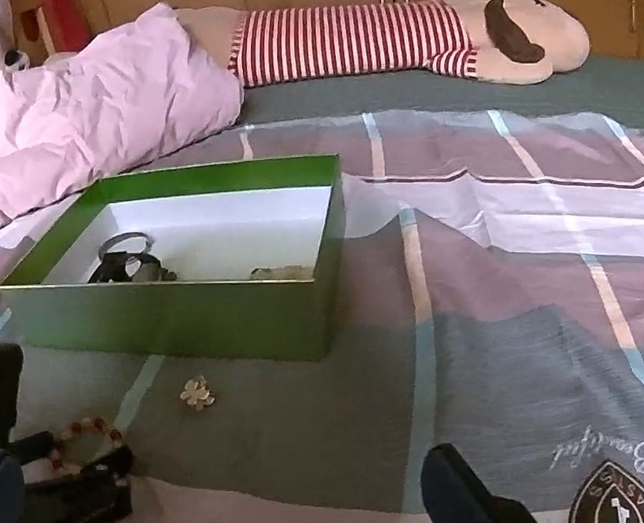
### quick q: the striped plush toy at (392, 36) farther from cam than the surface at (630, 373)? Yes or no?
yes

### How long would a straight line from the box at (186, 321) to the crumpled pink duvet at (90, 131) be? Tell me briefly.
Somewhere around 17.9 inches.

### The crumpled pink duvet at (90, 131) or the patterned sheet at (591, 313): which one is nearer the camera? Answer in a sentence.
The nearer one is the patterned sheet.

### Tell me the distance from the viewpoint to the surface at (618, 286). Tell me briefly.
About 14.9 inches from the camera.

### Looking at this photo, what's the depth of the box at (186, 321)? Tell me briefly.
About 13.3 inches.

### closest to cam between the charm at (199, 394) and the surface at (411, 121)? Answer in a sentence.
The charm at (199, 394) is nearer.

